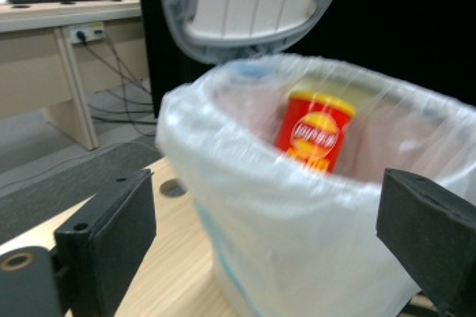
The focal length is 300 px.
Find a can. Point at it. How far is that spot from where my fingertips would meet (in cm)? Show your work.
Where the fingertips would meet: pixel (268, 183), depth ≈ 11.4 cm
Can: pixel (318, 116), depth ≈ 28.2 cm
Ahead = object depth - fingertip depth = 28.2 - 11.4 = 16.8 cm
Right of the fingertips ≈ 6.2 cm
Down from the fingertips ≈ -5.3 cm
Total distance = √(ahead² + right² + down²) = √(16.8² + 6.2² + (-5.3)²) = 18.7 cm
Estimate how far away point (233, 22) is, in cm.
26.7
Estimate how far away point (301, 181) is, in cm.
15.8
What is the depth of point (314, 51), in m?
0.861
